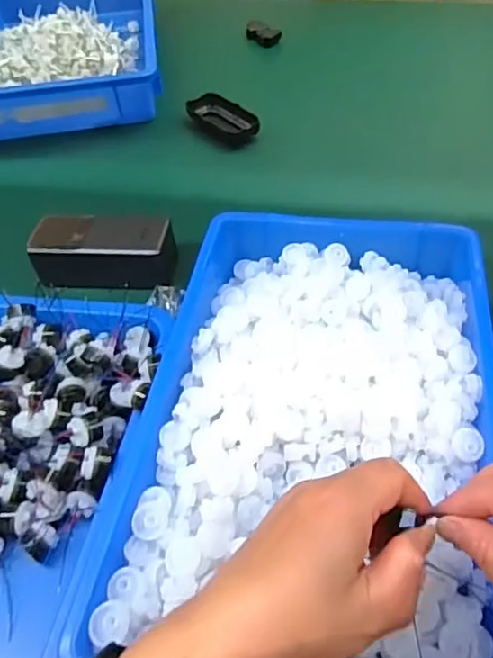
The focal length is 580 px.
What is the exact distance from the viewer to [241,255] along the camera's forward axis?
0.569 meters

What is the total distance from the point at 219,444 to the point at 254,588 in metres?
0.166

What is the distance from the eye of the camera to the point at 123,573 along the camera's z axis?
36.1 cm

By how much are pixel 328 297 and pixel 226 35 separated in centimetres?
68.0

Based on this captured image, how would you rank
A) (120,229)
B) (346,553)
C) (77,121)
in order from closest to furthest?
1. (346,553)
2. (120,229)
3. (77,121)

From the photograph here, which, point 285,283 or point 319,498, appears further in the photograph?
point 285,283

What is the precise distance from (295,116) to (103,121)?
26.1 centimetres

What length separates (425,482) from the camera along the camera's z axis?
15.35 inches

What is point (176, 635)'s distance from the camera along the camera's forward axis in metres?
0.262

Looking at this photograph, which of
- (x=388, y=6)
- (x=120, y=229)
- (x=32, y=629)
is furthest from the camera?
(x=388, y=6)

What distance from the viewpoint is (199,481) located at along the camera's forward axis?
1.305ft

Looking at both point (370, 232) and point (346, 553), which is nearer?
point (346, 553)

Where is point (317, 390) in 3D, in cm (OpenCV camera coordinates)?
(5.2, 4.3, 42.1)

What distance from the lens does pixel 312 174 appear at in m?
0.730

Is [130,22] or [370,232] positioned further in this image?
[130,22]

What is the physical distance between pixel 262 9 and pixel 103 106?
1.529 feet

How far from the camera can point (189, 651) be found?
0.251 meters

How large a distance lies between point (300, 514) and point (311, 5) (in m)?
1.045

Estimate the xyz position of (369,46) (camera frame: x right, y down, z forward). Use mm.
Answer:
(202, -468, 891)

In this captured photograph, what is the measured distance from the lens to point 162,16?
1000 millimetres

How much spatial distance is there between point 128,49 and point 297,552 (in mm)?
847

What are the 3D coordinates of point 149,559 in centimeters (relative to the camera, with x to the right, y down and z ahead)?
(-5.6, 13.6, 37.4)

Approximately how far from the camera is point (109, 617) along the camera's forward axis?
34.0 cm
